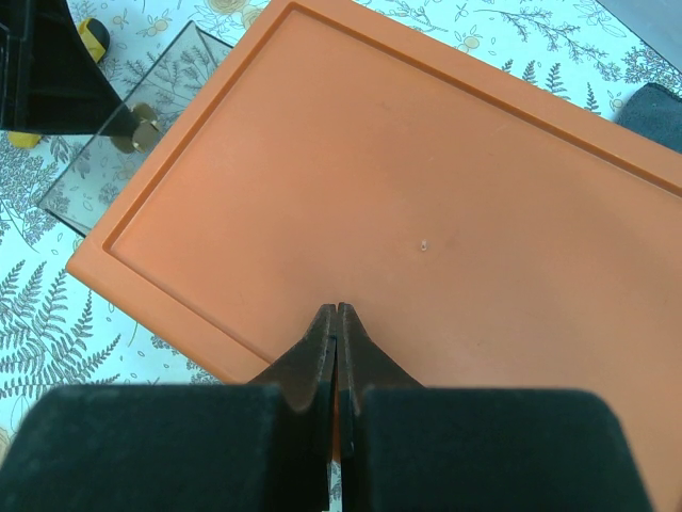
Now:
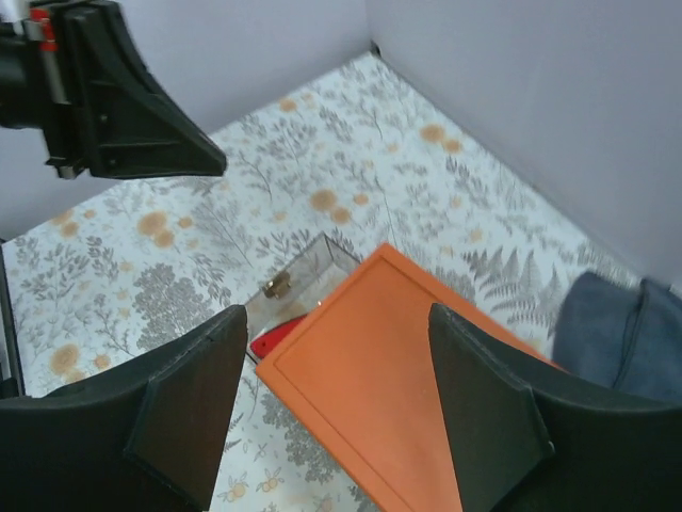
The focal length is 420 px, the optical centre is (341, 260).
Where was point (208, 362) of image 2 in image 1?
on the gripper
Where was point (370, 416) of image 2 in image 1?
hidden
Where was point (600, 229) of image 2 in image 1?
[664, 24]
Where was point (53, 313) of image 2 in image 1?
out of view
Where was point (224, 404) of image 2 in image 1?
on the gripper
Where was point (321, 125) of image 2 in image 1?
out of view
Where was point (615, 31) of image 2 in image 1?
out of view
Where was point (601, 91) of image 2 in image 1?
out of view
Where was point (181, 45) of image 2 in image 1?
out of view
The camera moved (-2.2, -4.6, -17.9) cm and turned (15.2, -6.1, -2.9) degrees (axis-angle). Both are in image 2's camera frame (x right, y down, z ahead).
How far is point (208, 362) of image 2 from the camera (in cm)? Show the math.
Match in image 1: it moves with the camera, so can't triangulate
Depth by eye ≈ 10.4 cm
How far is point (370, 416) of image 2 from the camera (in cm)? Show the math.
Match in image 1: hidden, so can't triangulate
Depth by eye ≈ 31.4 cm
